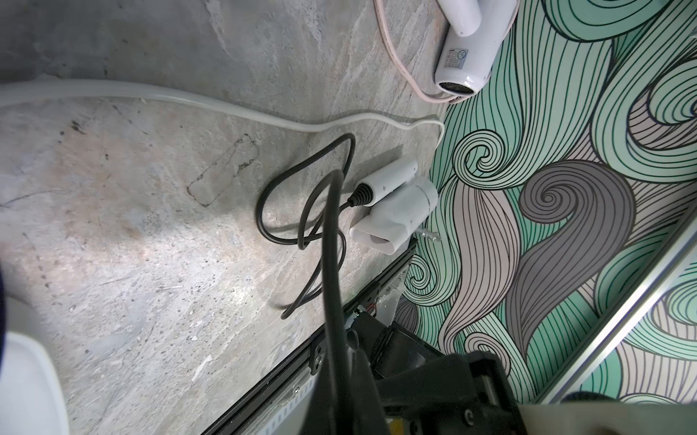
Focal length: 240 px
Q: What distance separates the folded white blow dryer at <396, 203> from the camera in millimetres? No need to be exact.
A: About 334 mm.
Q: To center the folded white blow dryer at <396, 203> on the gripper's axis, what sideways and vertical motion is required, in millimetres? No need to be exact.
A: The gripper should go 72 mm right and 42 mm down.
